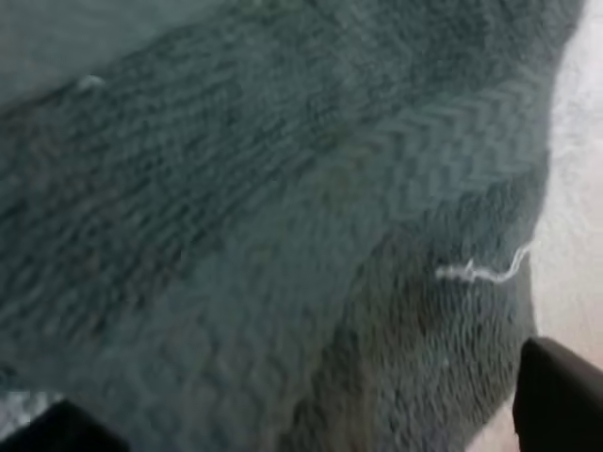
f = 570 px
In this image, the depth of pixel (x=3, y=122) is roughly 7.1 centimeters.
